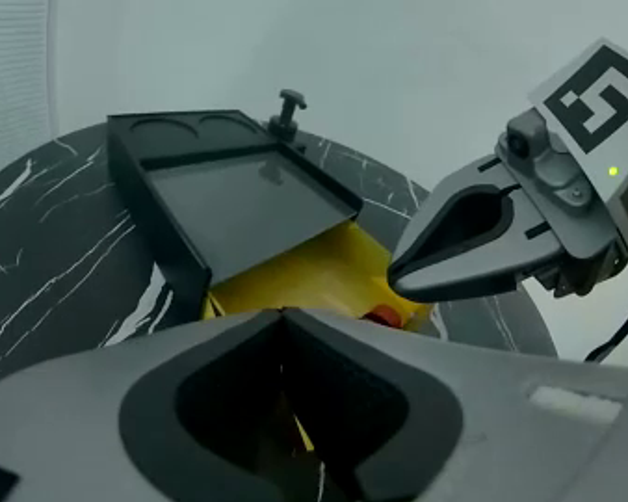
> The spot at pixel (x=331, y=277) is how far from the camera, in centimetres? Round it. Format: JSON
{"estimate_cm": 32}
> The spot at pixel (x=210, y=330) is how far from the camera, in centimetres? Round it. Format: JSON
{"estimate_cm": 9}
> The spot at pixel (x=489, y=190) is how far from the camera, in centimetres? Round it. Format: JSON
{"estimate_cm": 17}
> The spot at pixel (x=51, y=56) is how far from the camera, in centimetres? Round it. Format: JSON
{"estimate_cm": 55}
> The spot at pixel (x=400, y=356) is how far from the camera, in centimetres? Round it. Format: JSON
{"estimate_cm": 8}
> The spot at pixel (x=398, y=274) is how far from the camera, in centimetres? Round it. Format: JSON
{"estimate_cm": 19}
